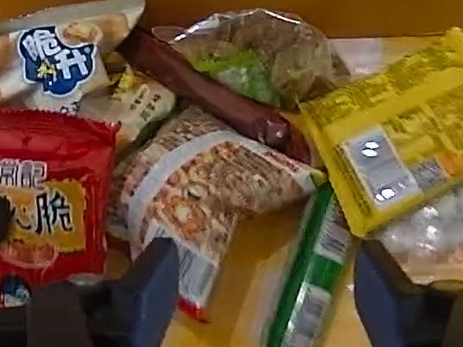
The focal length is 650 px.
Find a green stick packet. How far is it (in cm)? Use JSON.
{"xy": [307, 288], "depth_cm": 25.6}
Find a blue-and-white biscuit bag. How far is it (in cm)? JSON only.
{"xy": [44, 55], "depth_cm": 27.4}
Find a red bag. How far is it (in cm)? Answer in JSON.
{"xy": [35, 176], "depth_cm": 24.8}
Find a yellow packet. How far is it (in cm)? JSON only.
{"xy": [415, 141], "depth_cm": 27.1}
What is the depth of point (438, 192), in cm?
26.4
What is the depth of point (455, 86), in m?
0.281
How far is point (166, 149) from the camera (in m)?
0.260
